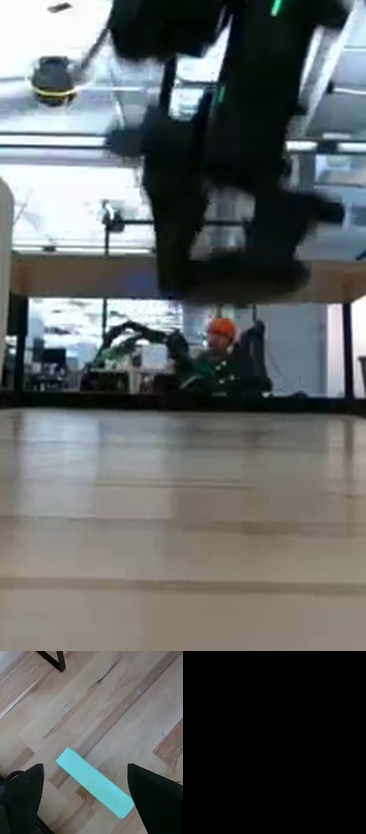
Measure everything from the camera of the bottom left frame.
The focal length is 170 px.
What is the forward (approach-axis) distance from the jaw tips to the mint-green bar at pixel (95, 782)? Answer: 7.9 centimetres.
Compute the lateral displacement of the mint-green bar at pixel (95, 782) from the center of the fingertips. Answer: 1.9 centimetres right.
